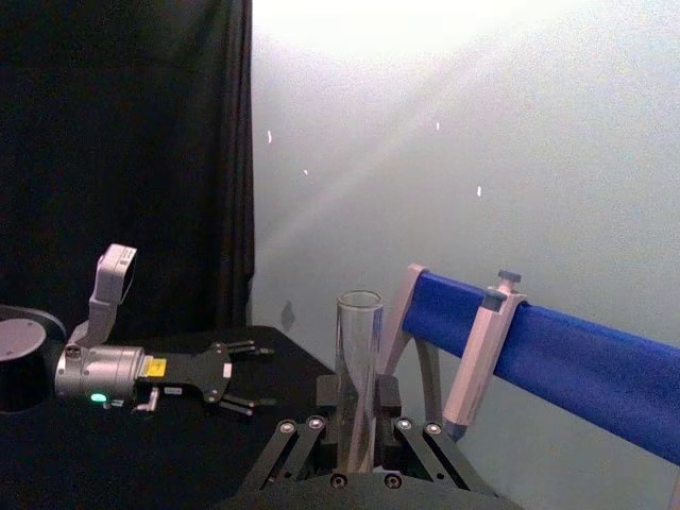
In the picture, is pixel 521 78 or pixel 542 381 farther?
pixel 521 78

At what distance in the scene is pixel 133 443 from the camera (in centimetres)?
54.4

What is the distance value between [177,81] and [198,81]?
0.152 feet

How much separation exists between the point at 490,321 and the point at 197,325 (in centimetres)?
89.0

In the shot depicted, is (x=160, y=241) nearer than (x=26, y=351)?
No

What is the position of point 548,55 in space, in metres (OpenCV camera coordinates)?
(0.221, -0.209, 0.434)

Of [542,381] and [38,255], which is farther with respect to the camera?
[38,255]

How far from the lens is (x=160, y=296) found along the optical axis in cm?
101.2

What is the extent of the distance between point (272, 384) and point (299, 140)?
486mm

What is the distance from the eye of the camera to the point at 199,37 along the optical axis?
967mm

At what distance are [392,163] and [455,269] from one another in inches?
7.76

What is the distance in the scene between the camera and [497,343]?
34.8 centimetres

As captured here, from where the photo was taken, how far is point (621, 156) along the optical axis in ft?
1.256

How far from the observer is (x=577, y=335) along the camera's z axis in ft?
1.037

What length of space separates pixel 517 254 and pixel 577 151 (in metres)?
0.124

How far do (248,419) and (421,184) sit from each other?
0.381 m

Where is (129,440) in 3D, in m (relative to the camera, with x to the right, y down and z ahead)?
(-0.277, 0.246, 0.551)

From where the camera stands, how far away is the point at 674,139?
0.350 meters

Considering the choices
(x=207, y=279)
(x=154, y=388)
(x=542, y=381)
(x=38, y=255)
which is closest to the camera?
(x=542, y=381)

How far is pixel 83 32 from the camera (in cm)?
84.4

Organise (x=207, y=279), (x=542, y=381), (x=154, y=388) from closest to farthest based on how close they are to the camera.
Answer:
1. (x=542, y=381)
2. (x=154, y=388)
3. (x=207, y=279)

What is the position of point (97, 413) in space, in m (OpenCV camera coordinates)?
(-0.350, 0.231, 0.603)

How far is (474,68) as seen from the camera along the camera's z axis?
511mm
